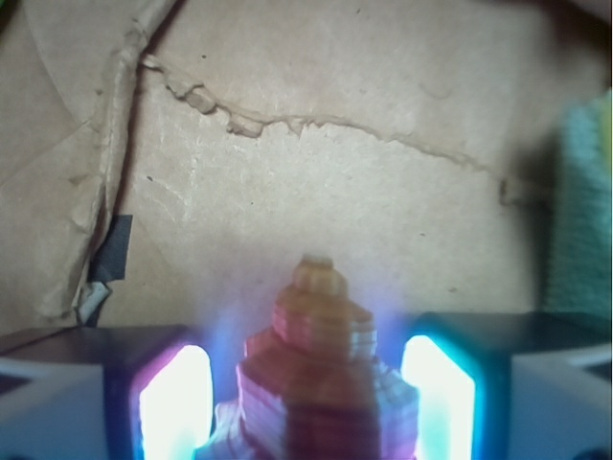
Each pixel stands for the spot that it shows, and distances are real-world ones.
> Quick check: how far is pixel 560,181 from pixel 234,165? Reply in plain English.
I'd say 2.8 inches.
> Estimate the real-world distance between pixel 65,227 and pixel 95,73. Reply in plain English.
Somewhere around 1.3 inches.
> Please compute the straight-line distance between pixel 495,80 and pixel 276,89. Reply in plain English.
Around 1.9 inches, point to point.
> So how far away from us is pixel 560,181 in this picture? Reply in plain English.
Depth: 2.6 inches.
> Find the distance between pixel 276,89 and the camera. Reply in plain English.
Close to 2.6 inches.
> Along the viewing direction, how far away is pixel 95,73? Reply in plain English.
2.6 inches from the camera.
